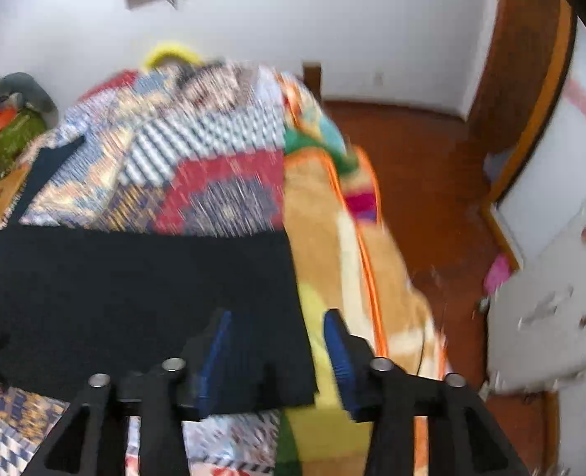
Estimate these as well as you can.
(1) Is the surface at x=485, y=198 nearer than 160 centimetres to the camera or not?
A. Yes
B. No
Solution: A.
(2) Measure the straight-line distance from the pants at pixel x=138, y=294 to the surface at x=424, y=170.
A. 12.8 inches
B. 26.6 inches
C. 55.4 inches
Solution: C.
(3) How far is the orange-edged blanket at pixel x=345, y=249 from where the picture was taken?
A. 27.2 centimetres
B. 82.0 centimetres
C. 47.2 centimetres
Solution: A.
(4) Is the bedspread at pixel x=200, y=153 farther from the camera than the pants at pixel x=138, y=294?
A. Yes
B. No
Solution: A.
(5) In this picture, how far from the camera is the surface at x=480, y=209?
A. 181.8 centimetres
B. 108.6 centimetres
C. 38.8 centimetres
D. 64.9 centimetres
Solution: B.
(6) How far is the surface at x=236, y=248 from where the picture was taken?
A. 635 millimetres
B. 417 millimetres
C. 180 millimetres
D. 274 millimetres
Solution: D.
